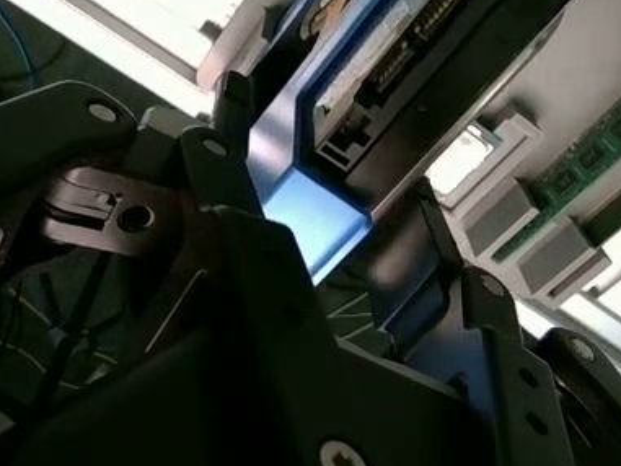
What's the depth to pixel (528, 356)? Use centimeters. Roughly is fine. 11 cm
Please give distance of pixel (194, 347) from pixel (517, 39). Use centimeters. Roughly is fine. 8 cm
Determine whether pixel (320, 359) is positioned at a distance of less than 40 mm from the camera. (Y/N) N
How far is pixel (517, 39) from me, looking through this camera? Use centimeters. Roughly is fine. 12 cm
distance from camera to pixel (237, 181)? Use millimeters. 108 mm
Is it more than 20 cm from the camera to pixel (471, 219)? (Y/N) Y
